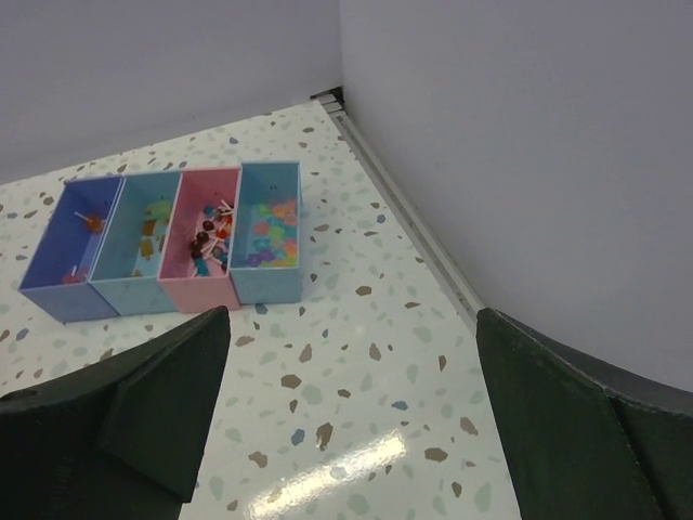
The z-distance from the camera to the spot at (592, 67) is twenty-nine centimetres.
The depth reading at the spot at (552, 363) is nine centimetres.
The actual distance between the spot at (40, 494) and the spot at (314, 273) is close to forty-seven centimetres.
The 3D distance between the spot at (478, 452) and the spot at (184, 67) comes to sixty-six centimetres.
